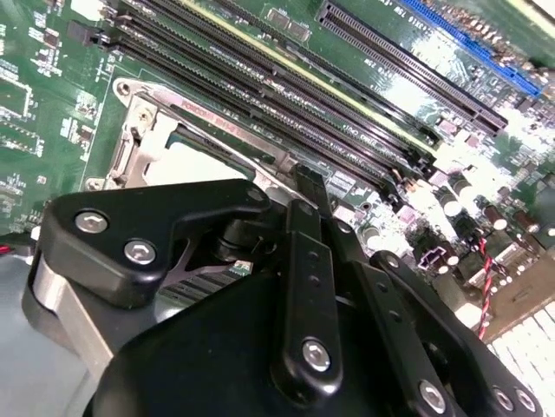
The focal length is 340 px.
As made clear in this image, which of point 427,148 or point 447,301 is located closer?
point 427,148

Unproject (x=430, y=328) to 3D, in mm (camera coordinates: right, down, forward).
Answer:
(45, 36, 99)

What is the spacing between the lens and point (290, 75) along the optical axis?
0.139 meters

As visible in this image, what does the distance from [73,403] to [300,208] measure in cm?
14.3

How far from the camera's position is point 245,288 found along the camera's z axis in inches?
3.16

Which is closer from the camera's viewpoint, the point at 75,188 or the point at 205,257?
the point at 205,257

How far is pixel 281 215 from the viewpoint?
120 millimetres

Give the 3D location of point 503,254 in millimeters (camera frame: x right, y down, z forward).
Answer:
(113, 24, 169)

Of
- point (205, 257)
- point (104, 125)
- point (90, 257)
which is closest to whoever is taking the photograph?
point (90, 257)

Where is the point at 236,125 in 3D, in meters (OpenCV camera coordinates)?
(-0.018, -0.036, 0.153)

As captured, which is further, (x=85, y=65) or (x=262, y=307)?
(x=85, y=65)

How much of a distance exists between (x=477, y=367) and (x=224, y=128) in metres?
0.126

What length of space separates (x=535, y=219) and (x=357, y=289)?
0.438 feet

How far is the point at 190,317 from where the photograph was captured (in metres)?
0.067

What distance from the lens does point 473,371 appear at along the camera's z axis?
0.274 feet

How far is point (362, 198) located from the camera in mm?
172

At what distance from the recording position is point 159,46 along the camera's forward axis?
13.5 centimetres

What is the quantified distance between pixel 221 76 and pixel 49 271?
0.323 feet

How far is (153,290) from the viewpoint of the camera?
0.072 meters

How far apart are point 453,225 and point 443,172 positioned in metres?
0.048

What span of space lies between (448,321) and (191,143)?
121 mm

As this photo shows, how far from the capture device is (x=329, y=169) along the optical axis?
0.540ft

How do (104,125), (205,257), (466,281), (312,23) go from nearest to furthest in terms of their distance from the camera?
(205,257)
(312,23)
(104,125)
(466,281)
